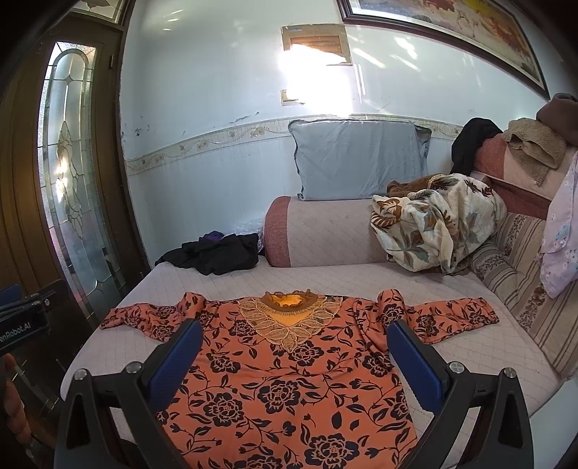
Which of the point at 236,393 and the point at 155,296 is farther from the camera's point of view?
the point at 155,296

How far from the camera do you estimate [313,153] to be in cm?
86.5

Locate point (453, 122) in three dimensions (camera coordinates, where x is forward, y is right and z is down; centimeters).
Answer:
(79.2, 86.9, -70.2)

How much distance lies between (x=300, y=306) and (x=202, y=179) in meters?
0.864

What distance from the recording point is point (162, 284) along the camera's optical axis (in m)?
0.744

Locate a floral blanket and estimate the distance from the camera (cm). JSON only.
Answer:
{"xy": [437, 220], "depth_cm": 57.9}

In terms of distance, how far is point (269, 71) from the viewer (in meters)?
0.805

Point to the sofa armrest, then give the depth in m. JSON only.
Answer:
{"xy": [325, 231], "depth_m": 0.813}

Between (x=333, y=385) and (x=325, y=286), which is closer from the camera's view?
(x=333, y=385)

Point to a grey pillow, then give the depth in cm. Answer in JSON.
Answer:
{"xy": [358, 159], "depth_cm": 84.4}

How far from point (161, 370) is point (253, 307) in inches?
20.90

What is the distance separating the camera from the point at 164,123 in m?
0.927

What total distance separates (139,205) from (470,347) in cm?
161.3

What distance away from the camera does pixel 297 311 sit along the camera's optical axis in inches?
22.16

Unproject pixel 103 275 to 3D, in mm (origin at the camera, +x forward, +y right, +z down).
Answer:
(837, -981, 118)

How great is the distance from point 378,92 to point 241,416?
1274 millimetres

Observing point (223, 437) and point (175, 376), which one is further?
point (223, 437)

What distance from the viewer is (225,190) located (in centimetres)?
107.0

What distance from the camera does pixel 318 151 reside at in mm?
858

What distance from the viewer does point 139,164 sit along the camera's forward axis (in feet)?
3.365
